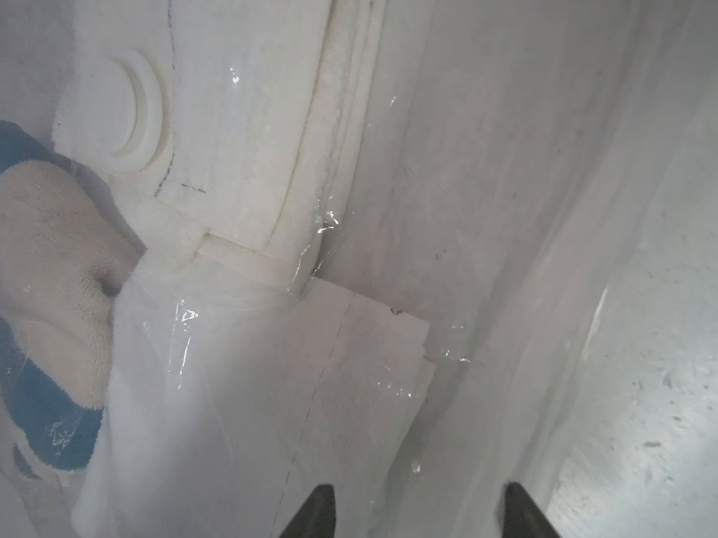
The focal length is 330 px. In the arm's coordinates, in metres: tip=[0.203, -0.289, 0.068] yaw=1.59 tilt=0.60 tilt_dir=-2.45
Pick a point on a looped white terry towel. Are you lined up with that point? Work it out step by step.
Looped white terry towel: at (260, 51)
Going straight down, the gripper lands at: (442, 418)
Gap right in the image ≈ -0.054 m
Gap up in the image ≈ 0.133 m
Image right, in the arm's axes = (cos(yaw), sin(yaw)) = (cos(1.59), sin(1.59)) = (-0.019, 1.000)
Image up, in the arm's axes = (-sin(yaw), cos(yaw)) = (-1.000, -0.019)
Move = gap right × image right + gap up × image up = -0.054 × (-0.019, 1.000) + 0.133 × (-1.000, -0.019) = (-0.132, -0.057) m
New position = tip + move = (0.203, -0.289) + (-0.132, -0.057) = (0.071, -0.346) m
Distance to move = √((-0.132)² + (-0.057)²) = 0.144 m
Lined up (within 0.02 m)? 0.144 ≥ 0.02, so no
